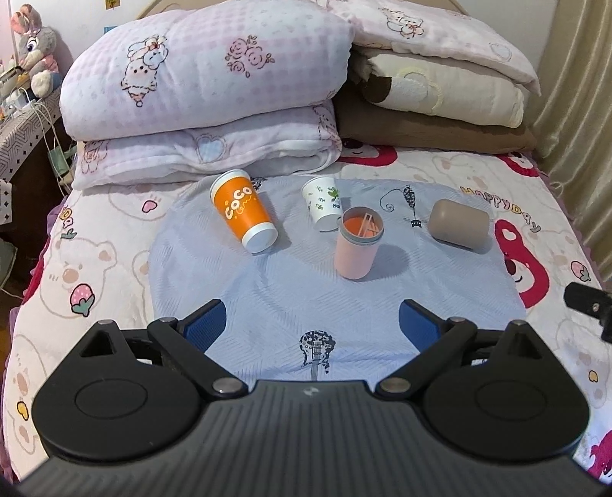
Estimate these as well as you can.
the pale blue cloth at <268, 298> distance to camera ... 17 inches.
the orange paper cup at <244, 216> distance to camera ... 17 inches.
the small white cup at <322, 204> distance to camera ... 19 inches.
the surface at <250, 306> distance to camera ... 16 inches.
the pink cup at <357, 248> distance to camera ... 15 inches.
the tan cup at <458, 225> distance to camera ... 18 inches.
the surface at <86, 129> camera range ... 17 inches.
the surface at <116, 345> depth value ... 3 inches.
